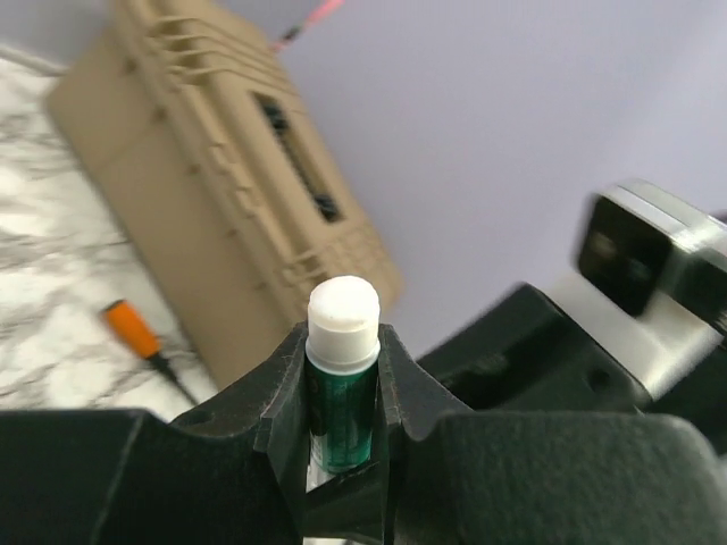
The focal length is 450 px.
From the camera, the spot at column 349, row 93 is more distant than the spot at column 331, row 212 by 0.186 m.
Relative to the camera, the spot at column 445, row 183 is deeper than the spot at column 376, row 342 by 0.574 m.
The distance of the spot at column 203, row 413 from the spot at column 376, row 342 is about 0.049 m.
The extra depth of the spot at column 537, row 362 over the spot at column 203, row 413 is 0.095 m.
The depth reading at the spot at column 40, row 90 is 0.516 m.
